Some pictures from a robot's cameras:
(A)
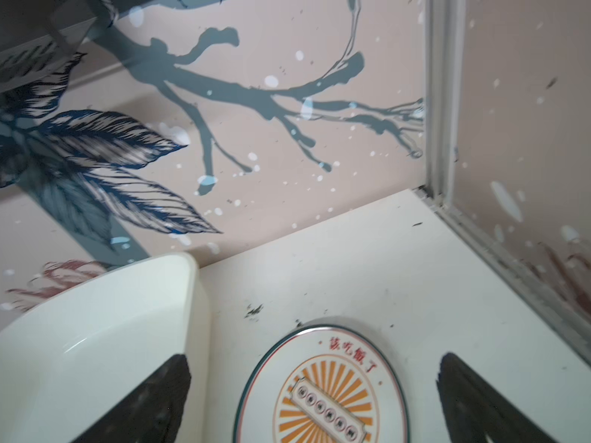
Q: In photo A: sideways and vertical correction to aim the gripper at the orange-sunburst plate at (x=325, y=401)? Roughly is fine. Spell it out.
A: right: two centimetres; down: twenty centimetres
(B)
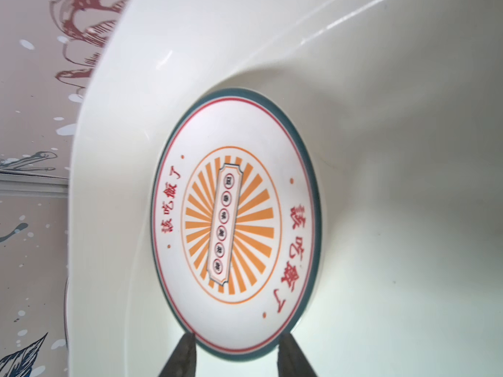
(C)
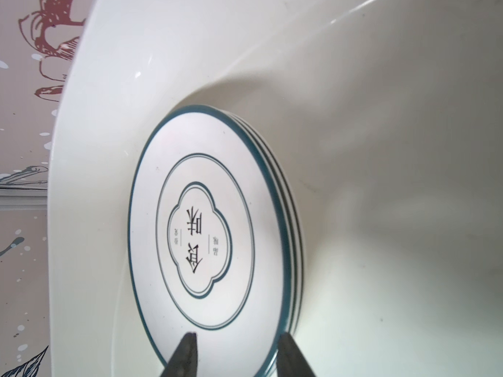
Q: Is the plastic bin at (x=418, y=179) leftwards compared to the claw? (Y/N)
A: N
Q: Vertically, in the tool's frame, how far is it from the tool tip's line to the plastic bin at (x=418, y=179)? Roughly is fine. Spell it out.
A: up: five centimetres
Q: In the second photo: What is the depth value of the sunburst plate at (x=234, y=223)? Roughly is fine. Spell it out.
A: eighteen centimetres
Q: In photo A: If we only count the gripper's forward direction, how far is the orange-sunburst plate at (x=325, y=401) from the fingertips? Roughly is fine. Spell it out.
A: ten centimetres
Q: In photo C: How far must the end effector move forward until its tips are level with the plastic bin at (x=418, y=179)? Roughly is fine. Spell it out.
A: three centimetres
